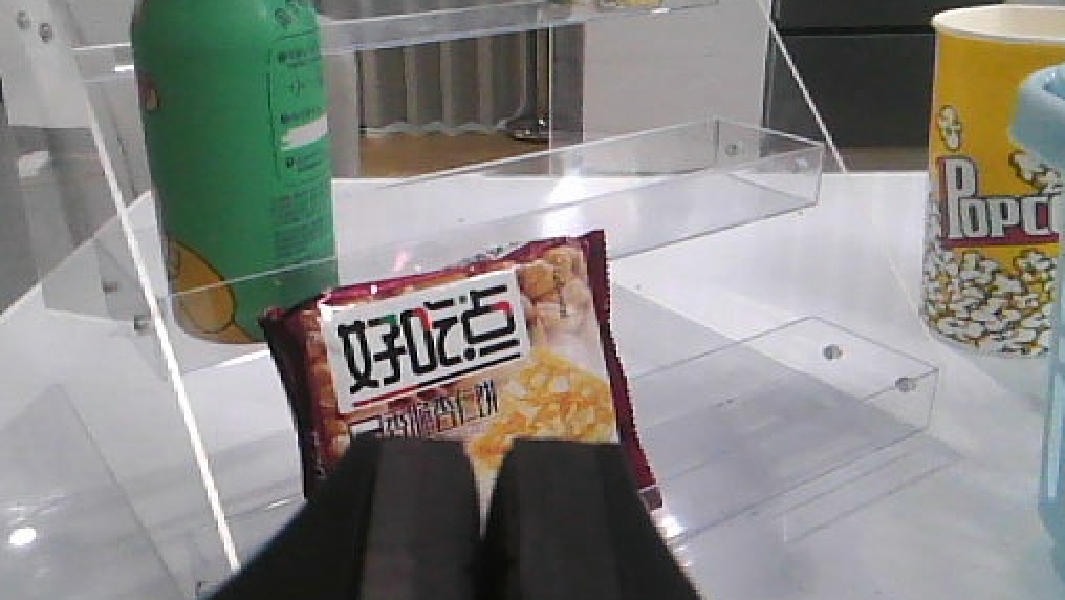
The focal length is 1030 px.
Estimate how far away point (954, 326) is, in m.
0.589
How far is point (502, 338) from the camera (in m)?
0.381
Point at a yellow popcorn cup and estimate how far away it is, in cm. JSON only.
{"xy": [996, 200], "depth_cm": 54.6}
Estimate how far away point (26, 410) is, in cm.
54.8
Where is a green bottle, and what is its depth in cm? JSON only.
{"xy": [227, 57], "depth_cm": 34.7}
